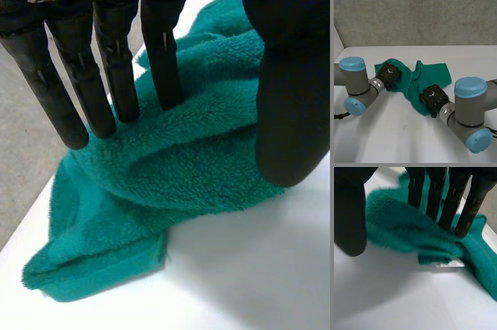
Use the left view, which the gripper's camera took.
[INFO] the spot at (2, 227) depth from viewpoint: 0.478 meters
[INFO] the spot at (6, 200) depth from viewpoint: 0.481 meters
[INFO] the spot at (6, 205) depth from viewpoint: 0.482 meters
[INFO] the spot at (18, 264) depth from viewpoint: 0.371 meters
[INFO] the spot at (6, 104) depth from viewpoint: 0.478 meters
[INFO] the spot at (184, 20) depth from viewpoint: 0.525 meters
